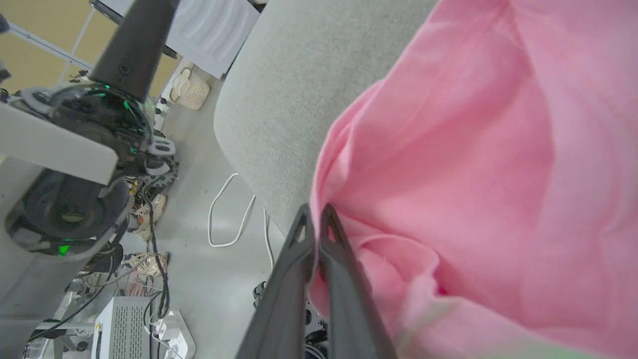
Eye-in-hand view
**Which of point (136, 19) and point (359, 29) is at the greater distance from the camera?**
point (359, 29)

**Estimate the camera's range to point (90, 134). Say it as you would aloud.**
one hundred fifty-one millimetres

**Find the distance between point (90, 86) and the camera. Say it as you would aloud.**
one hundred fifty-five millimetres

**Give me the range from the camera to point (379, 43). Say it as you would aloud.**
one hundred eighty-nine millimetres

